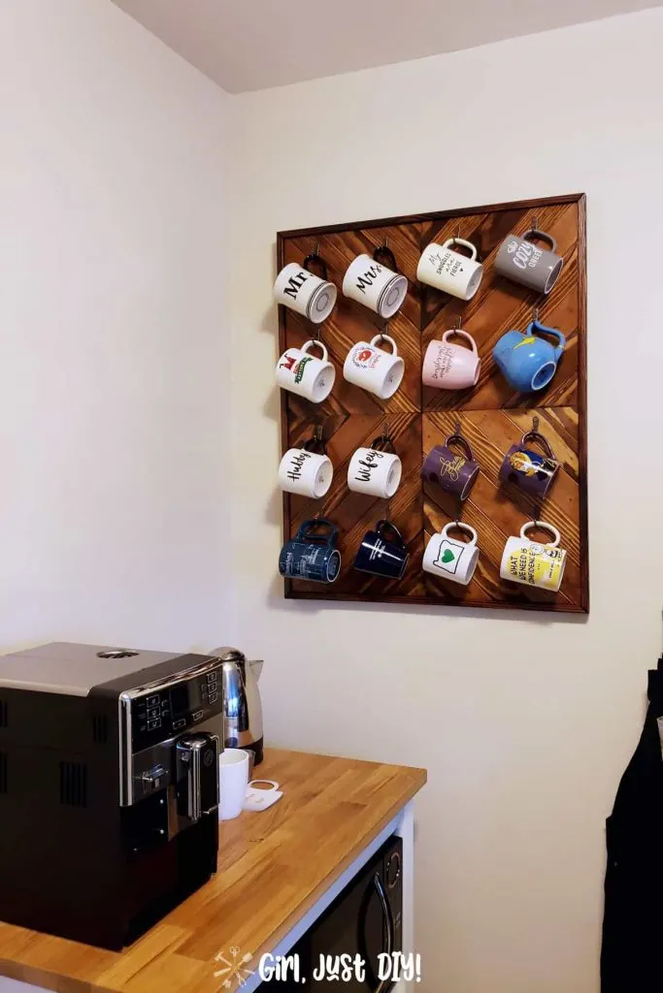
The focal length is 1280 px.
How far does the camera sit from the purple mug at pixel (x=530, y=465)?
Around 2.29 m.
What's the biggest dimension of the stainless steel kettle at pixel (x=242, y=701)?
Around 0.21 m long.
For my lab report, what is the width of the purple mug at pixel (x=530, y=465)?
I'd say 0.12 m.
